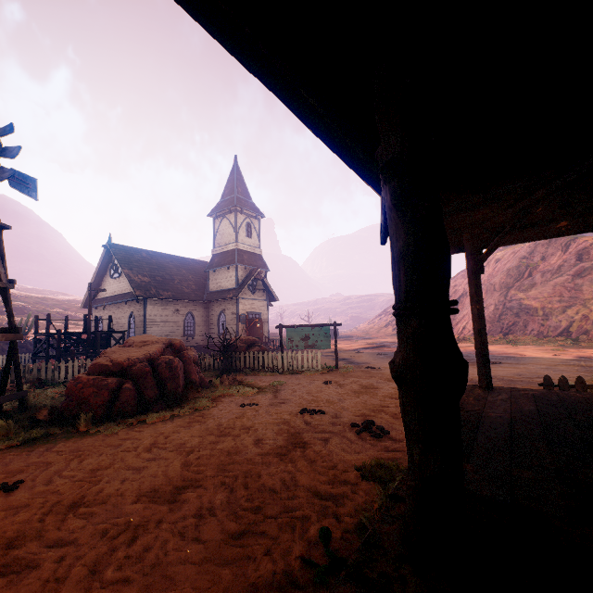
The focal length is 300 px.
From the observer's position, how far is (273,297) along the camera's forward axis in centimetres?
2917

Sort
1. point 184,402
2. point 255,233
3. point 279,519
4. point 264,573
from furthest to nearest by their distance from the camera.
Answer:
point 255,233 > point 184,402 > point 279,519 > point 264,573

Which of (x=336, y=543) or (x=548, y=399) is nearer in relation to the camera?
(x=336, y=543)

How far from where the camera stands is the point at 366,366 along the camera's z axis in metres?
15.2

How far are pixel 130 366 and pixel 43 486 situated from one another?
3848 mm

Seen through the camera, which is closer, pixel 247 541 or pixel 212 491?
pixel 247 541

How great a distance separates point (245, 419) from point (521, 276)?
40516 millimetres

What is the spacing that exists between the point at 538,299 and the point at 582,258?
5.34 meters

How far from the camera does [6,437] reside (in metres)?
6.07

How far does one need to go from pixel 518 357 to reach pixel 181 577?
1964cm

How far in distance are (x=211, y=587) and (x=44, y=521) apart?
2.46 metres

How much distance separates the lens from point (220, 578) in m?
2.52

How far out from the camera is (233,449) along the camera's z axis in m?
5.25

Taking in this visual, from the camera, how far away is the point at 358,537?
2932mm

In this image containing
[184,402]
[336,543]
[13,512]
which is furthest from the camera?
[184,402]

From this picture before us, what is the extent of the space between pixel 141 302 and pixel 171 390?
17.9 metres

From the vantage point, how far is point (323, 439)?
561 centimetres

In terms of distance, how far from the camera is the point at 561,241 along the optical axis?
35406 mm

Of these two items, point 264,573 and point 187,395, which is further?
point 187,395

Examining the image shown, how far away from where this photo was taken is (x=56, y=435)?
6.42m

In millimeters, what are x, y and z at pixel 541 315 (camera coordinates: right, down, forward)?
(23957, 1857, 28984)

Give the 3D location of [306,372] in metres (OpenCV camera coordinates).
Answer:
(0.44, 3.46, 13.42)

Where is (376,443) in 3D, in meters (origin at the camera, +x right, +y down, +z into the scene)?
(1.43, 2.62, 5.29)
